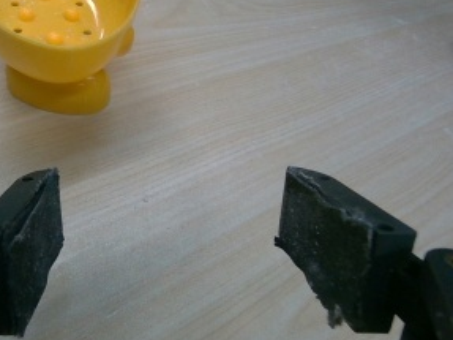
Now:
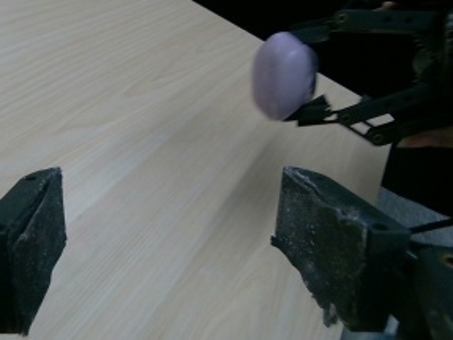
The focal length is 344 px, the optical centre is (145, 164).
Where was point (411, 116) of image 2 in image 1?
moved
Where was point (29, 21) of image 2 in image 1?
out of view
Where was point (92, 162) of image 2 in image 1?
[332, 19]
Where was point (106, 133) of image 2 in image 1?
[344, 4]
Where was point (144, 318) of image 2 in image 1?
[387, 142]
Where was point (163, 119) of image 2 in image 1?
[401, 11]
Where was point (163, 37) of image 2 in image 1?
out of view
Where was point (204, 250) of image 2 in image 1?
[449, 119]
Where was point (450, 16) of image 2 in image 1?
out of view
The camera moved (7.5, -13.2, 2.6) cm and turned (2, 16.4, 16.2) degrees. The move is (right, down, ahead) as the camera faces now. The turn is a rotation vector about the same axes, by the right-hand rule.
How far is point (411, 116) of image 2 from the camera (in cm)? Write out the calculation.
Match in image 1: it moved, so can't triangulate
Estimated depth ~ 20.4 cm
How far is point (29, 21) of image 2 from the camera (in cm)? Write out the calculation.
Match in image 1: out of view, so can't triangulate
Estimated depth ~ 39.8 cm
